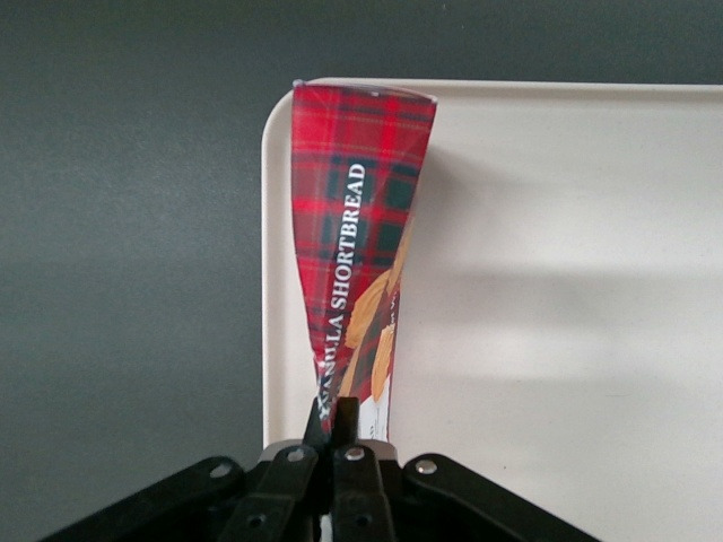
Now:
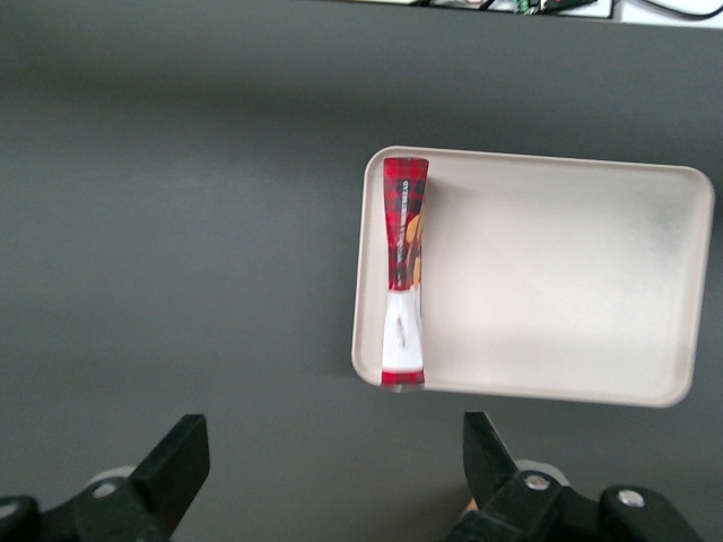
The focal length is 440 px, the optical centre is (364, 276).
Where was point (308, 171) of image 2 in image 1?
[152, 141]
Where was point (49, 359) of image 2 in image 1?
out of view
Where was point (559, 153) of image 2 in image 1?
[688, 73]
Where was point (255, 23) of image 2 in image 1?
out of view
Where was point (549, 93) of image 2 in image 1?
out of view
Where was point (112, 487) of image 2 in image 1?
on the gripper
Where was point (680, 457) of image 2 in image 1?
out of view
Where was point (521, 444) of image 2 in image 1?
out of view
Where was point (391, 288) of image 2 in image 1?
hidden
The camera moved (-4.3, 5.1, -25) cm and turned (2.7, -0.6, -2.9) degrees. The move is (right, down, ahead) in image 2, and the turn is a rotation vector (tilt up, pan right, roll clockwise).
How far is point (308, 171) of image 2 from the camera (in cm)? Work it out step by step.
Same point in image 1: (152, 141)
Lens distortion: small
Without the rotation = (152, 141) rotated by (-2.7, 0.6, 2.9) degrees = (167, 154)
Shift in x = 167 - 308 = -141 px
Pixels from centre = 167 - 364 = -197 px
Depth = (focal length · move right - pixels from centre · move ahead) / shift = (440 · (-4.3) - (-197) · (-25)) / (-141) = (-1892 - 4925) / (-141) = -6817 / (-141) = 48.3 cm
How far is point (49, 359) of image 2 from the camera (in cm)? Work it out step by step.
Same point in image 1: out of view, so can't triangulate
Estimated depth ≈ 51.0 cm
